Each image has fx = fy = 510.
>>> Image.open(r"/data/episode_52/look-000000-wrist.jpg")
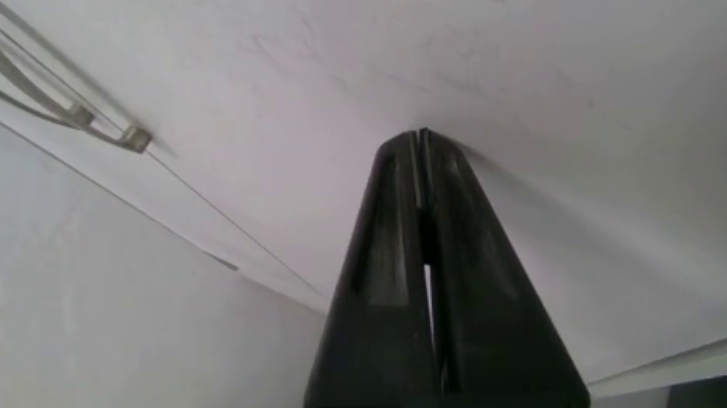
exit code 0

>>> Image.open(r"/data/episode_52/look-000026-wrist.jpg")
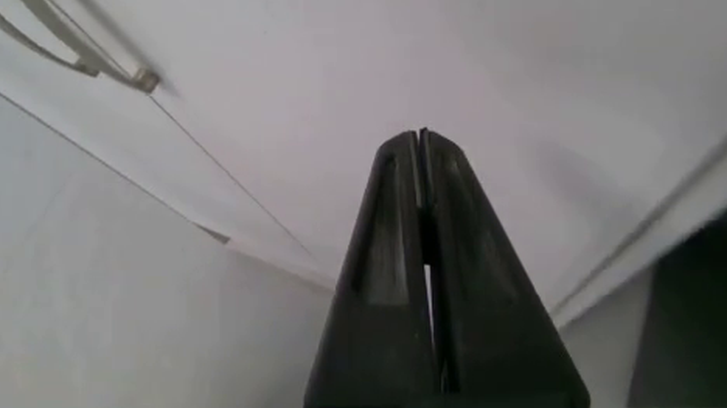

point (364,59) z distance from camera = 19.4 cm
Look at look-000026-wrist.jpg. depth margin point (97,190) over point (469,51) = 96.6 cm
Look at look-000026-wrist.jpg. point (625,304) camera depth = 85.6 cm
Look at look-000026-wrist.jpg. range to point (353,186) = 34.4 cm
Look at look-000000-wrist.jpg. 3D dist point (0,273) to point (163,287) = 40.9 cm
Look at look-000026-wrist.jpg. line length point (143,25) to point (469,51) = 16.2 cm
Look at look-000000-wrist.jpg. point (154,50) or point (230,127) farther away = Point (230,127)
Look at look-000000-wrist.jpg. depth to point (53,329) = 107.5 cm
